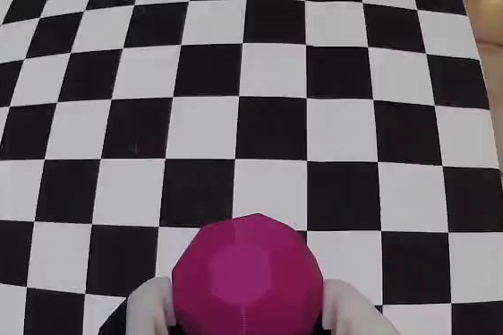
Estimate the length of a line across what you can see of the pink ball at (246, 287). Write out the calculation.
True size ≈ 3.4 cm
Endpoints: (189, 246), (308, 333)
Size in pixels = √((308 - 189)² + (333 - 246)²) = 147 px
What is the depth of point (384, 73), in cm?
14.8
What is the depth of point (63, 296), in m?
0.125
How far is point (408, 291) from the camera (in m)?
0.128
